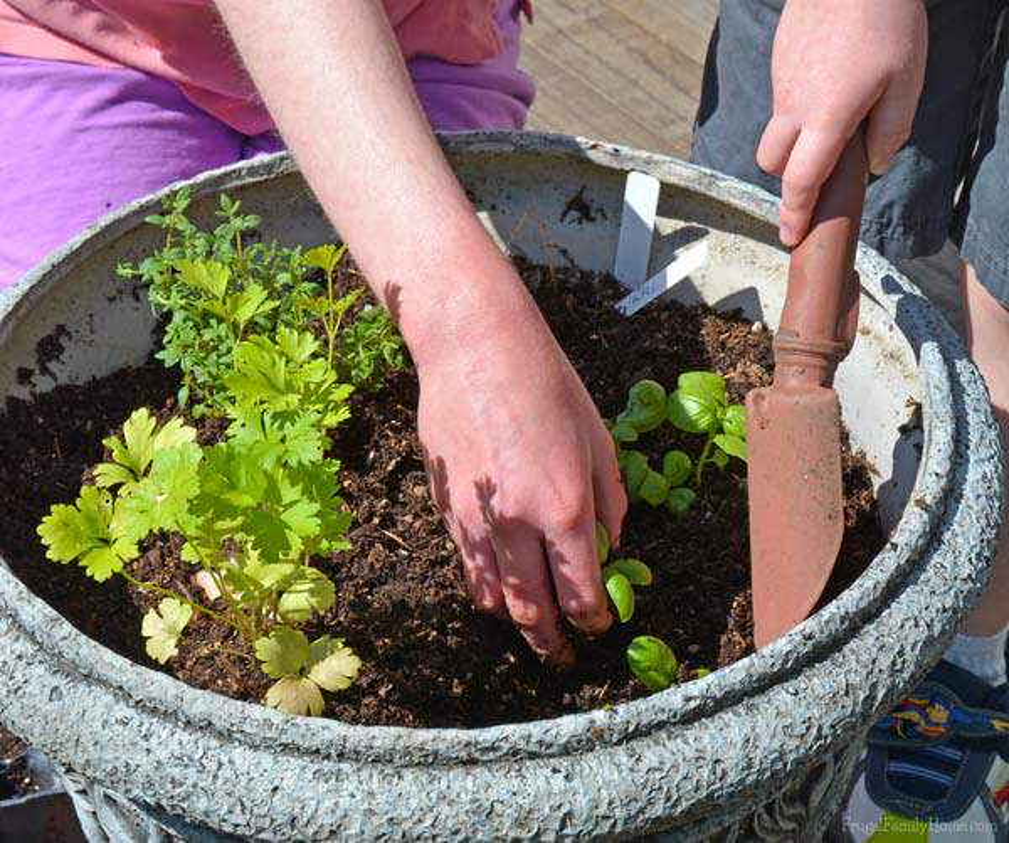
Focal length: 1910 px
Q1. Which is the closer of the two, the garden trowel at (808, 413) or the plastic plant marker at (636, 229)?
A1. The garden trowel

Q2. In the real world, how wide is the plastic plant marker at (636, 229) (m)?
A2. 0.019 m

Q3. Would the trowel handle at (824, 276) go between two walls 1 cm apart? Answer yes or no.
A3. No

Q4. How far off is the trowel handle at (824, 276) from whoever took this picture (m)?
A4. 0.940 m

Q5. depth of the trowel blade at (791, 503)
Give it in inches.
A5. 36.8 in

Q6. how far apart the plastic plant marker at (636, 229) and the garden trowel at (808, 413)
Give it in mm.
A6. 231 mm

